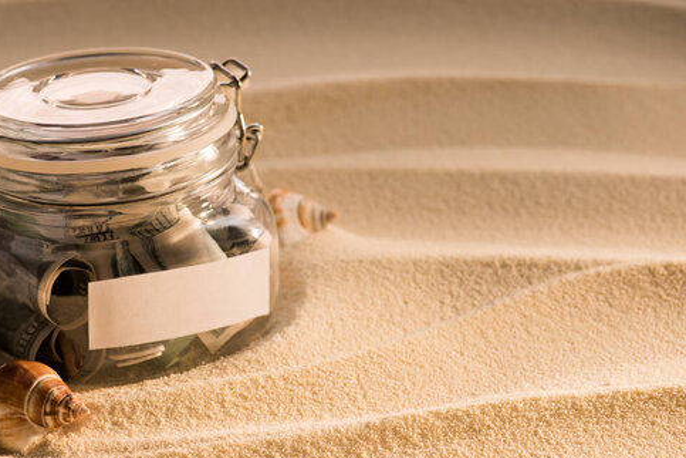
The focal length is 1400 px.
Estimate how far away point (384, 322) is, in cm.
50.2
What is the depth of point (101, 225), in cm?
45.6
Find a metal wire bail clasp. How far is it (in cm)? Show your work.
Pixel: (245, 130)
Edges: (230, 59), (250, 162)
Size in pixels = √((250 - 230)² + (162 - 59)²) = 105 px
Actual size ≈ 4.0 cm
Depth = focal length · actual size / size in pixels = 1400 · 4.0 / 105 = 53.3 cm
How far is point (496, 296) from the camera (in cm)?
51.2
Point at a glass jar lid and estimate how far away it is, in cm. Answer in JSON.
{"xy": [97, 120], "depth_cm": 44.9}
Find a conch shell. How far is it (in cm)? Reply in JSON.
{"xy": [19, 404], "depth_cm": 43.0}
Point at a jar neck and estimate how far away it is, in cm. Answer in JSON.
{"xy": [111, 212], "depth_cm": 45.6}
